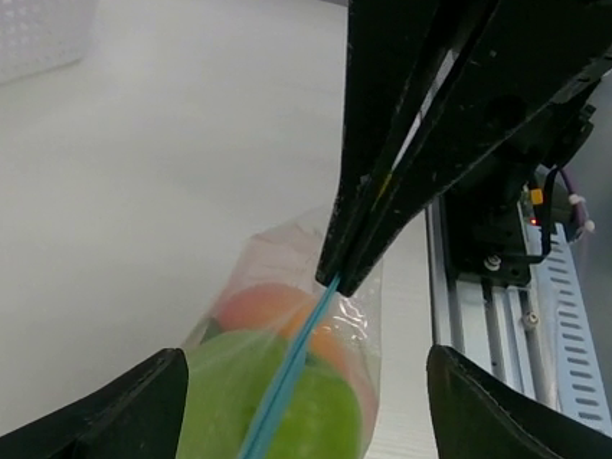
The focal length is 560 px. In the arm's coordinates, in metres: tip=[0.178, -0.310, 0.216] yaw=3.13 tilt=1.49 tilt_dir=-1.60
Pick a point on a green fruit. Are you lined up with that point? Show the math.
Green fruit: at (314, 453)
Where the gripper would land, going straight down: (287, 413)
Error right in the image ~ 0.010 m
Error up in the image ~ -0.010 m
Image right, in the arm's axes = (cos(yaw), sin(yaw)) = (cos(3.13), sin(3.13)) = (-1.000, 0.012)
Image up, in the arm's axes = (-sin(yaw), cos(yaw)) = (-0.012, -1.000)
Move = error right * image right + error up * image up = 0.010 * (-1.000, 0.012) + (-0.010) * (-0.012, -1.000) = (-0.010, 0.010) m
Goal = tip + move = (0.178, -0.310) + (-0.010, 0.010) = (0.168, -0.300) m
Length of the move = sqrt((-0.010)**2 + 0.010**2) = 0.014 m
Lined up (within 0.02 m)? 0.014 < 0.02, so yes
